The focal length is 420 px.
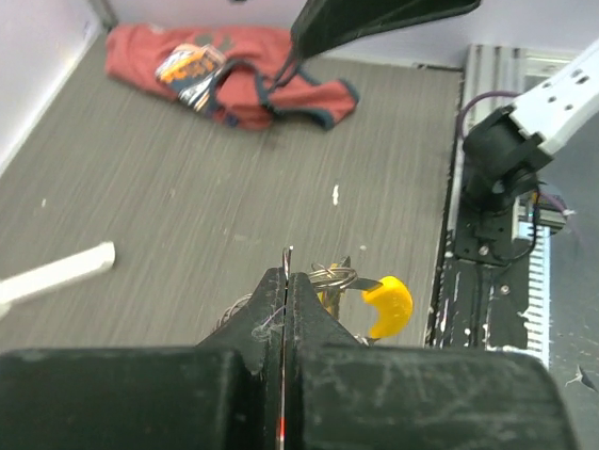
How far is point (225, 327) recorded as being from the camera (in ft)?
0.300

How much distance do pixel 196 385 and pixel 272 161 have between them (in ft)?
2.042

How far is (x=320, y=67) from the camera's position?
2.412ft

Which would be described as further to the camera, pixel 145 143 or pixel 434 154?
pixel 145 143

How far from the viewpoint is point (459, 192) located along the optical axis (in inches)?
22.91

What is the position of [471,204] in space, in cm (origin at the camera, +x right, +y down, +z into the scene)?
(23.0, -2.8, 56.2)

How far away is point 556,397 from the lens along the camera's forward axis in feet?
0.111

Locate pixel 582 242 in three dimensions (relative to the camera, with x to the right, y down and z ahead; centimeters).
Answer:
(36.6, 2.3, 54.3)

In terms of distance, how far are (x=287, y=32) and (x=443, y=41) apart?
10.78 inches

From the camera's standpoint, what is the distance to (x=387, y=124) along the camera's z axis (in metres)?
0.662

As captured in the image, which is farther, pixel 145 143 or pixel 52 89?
pixel 52 89

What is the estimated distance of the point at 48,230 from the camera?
0.616m

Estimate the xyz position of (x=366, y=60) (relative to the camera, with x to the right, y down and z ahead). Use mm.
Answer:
(117, -290, 740)

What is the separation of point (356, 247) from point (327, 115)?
21.6 centimetres

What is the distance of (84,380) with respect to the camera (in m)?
0.033

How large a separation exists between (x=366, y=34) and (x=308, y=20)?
0.097 ft

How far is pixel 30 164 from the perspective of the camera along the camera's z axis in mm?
681

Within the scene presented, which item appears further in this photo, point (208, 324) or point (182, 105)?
point (182, 105)

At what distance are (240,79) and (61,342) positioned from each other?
45.5cm

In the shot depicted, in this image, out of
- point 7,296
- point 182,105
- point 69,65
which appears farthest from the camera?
point 69,65

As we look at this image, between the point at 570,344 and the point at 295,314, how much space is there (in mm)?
511

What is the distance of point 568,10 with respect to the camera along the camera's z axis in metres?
0.640

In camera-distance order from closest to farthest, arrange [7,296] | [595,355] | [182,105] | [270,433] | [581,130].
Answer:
[270,433], [595,355], [7,296], [581,130], [182,105]
